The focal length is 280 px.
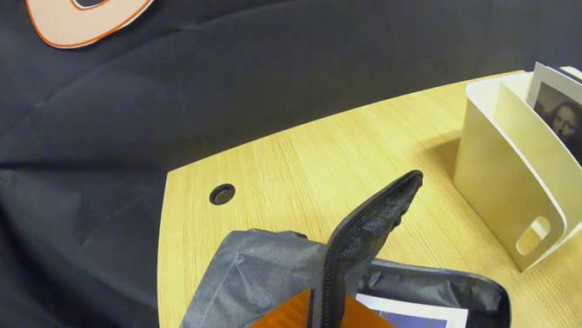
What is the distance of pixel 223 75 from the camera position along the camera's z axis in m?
0.485

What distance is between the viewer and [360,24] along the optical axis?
46.0 centimetres

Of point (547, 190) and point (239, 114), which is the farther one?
point (239, 114)

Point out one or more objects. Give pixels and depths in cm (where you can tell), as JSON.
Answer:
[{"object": "grey schoolbag", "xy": [251, 280], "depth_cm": 33.5}, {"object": "portrait-cover book", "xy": [578, 124]}, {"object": "white bookshelf", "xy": [517, 167], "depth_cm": 24.3}, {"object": "blue cover", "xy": [427, 325], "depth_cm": 22.4}, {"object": "light wooden table", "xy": [303, 167], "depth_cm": 53.7}]

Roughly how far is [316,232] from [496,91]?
15.09 inches

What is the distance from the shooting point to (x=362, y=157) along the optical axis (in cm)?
51.8

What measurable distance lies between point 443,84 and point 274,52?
0.451 m

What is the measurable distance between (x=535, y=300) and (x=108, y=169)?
2.885 ft

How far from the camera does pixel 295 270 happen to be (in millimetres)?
333

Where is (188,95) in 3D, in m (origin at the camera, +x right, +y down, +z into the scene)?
(-0.202, -0.154, 0.498)

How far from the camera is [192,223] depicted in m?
0.495

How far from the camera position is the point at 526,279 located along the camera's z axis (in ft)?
0.810

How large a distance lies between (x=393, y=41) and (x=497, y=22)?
1.173 feet

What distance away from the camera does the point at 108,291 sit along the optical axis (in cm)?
55.8

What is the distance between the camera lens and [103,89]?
432mm

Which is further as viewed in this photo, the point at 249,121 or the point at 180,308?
the point at 249,121

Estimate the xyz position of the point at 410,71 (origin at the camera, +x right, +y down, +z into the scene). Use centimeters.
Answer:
(27.4, -25.3, 56.9)

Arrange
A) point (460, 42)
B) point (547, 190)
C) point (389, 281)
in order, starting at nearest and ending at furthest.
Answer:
point (547, 190) < point (389, 281) < point (460, 42)
